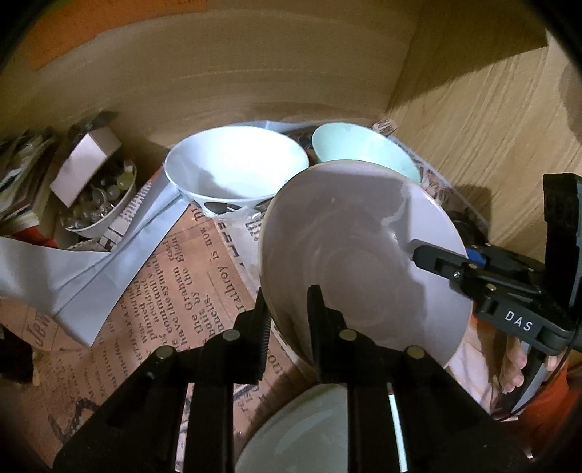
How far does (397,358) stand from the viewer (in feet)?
0.219

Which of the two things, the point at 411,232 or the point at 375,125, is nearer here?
the point at 411,232

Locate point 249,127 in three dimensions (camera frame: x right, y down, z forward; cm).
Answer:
(-5.0, -13.2, 25.0)

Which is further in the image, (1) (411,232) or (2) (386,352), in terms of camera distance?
(1) (411,232)

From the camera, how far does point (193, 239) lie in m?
0.199

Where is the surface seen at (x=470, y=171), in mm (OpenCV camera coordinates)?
(268, -93, 241)

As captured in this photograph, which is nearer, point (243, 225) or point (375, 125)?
point (243, 225)

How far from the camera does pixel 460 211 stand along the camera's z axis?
0.277m

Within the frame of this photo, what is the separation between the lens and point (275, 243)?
13.2 centimetres

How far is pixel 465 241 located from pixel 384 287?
21.6 centimetres

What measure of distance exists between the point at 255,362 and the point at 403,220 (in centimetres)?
16.2

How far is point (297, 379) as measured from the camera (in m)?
0.141

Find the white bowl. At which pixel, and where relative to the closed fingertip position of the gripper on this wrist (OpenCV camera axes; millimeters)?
(236, 171), offset (-64, -111, 128)

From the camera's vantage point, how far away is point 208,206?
0.178 meters

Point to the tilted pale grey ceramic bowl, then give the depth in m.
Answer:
(360, 255), 0.180 m

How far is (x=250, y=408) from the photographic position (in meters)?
0.123

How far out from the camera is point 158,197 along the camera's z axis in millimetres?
198

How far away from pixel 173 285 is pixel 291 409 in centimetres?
13.7

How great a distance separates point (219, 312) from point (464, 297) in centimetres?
19.0
